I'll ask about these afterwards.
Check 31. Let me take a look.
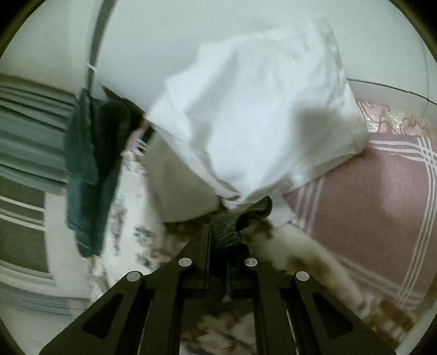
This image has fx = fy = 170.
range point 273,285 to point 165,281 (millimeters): 45
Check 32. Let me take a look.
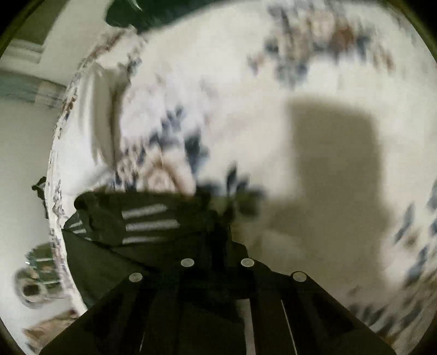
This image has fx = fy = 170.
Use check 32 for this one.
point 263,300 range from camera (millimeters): 52
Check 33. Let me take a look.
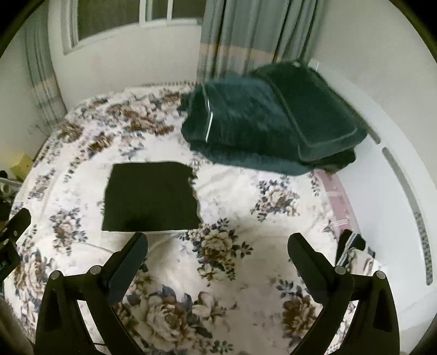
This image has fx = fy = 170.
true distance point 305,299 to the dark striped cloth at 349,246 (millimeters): 284
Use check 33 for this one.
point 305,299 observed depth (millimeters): 403
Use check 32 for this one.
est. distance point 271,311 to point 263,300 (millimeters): 6
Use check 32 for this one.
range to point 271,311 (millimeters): 47
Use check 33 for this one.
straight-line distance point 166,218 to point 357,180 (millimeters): 889
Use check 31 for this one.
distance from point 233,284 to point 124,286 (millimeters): 49
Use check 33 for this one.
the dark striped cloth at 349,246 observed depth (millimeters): 487
